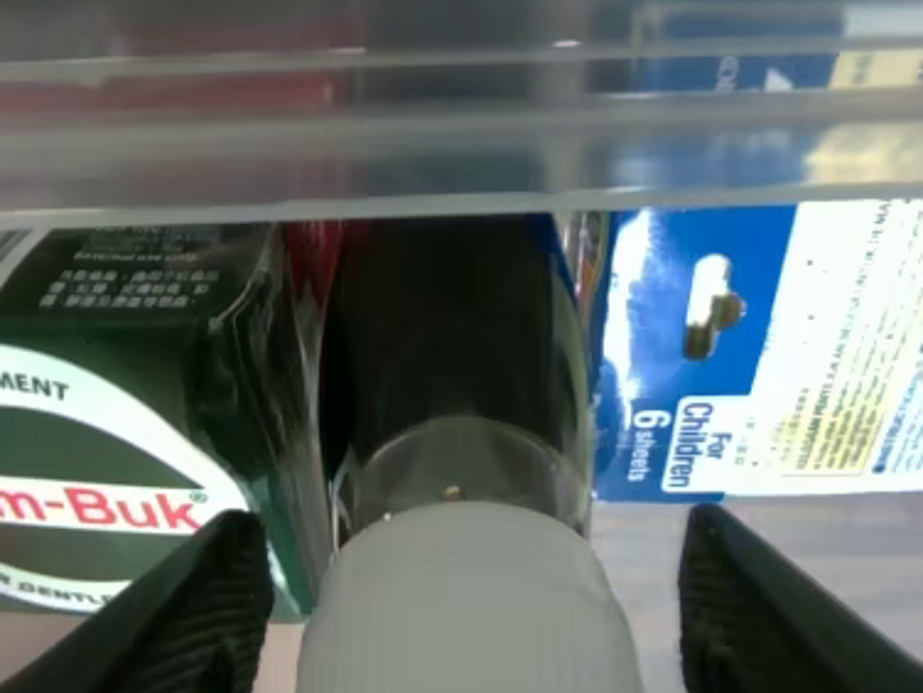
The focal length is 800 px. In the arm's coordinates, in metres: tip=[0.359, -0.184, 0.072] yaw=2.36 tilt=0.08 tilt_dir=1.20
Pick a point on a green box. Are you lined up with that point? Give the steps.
Green box: at (30, 465)
Spot straight below the gripper: (437, 232)
Offset right in the image ~ -0.054 m
Offset up in the image ~ 0.003 m
Image right, in the arm's axes = (cos(yaw), sin(yaw)) = (cos(2.36), sin(2.36)) = (-0.710, 0.704)
Image up, in the arm's axes = (-sin(yaw), cos(yaw)) = (-0.704, -0.710)
Move = offset right * image right + offset up * image up = -0.054 * (-0.710, 0.704) + 0.003 * (-0.704, -0.710) = (0.036, -0.040) m
New position = tip + move = (0.359, -0.184) + (0.036, -0.040) = (0.395, -0.224) m
Distance to move = sqrt(0.036**2 + (-0.040)**2) = 0.054 m
Lined up (within 0.02 m)? 0.054 >= 0.02, so no
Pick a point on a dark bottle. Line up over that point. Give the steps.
Dark bottle: at (447, 374)
Spot straight below the gripper: (437, 232)
Offset right in the image ~ 0.000 m
Offset up in the image ~ 0.023 m, ignoring height (the point only appears below the landing spot because of the viewpoint)
Image right, in the arm's axes = (cos(yaw), sin(yaw)) = (cos(2.36), sin(2.36)) = (-0.710, 0.704)
Image up, in the arm's axes = (-sin(yaw), cos(yaw)) = (-0.704, -0.710)
Move = offset right * image right + offset up * image up = 0.000 * (-0.710, 0.704) + 0.023 * (-0.704, -0.710) = (-0.016, -0.016) m
New position = tip + move = (0.359, -0.184) + (-0.016, -0.016) = (0.343, -0.200) m
Distance to move = sqrt((-0.016)**2 + (-0.016)**2) = 0.023 m
Lined up before the move (within 0.02 m)? 0.023 >= 0.02, so no
